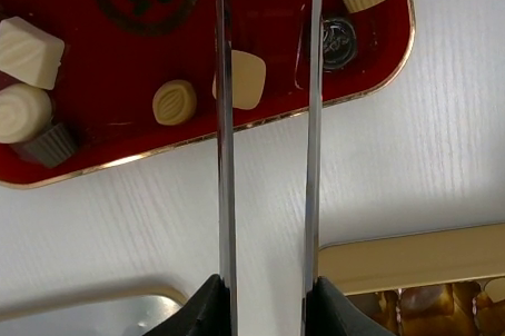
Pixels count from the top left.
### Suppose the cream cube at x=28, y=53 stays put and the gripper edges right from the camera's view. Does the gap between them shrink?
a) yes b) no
b) no

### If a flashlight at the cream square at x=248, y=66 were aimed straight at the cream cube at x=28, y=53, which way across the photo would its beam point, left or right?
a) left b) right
a) left

